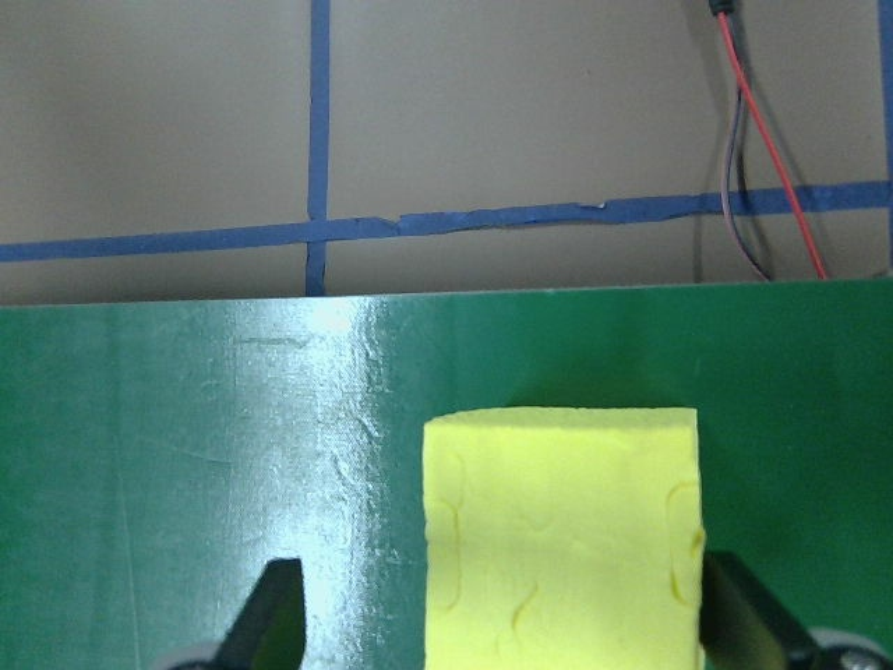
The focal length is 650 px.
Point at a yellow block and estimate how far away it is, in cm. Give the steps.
Position in the image: (565, 533)
Edges: (427, 538), (702, 538)
Span in the image = 702 - 427 = 275 px
Real span ≈ 6.2 cm
Distance from the camera = focal length × real span / span in the image = 650 × 6.2 / 275 = 14.7 cm
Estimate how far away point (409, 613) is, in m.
0.200
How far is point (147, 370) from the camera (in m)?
0.235
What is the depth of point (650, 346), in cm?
18.5
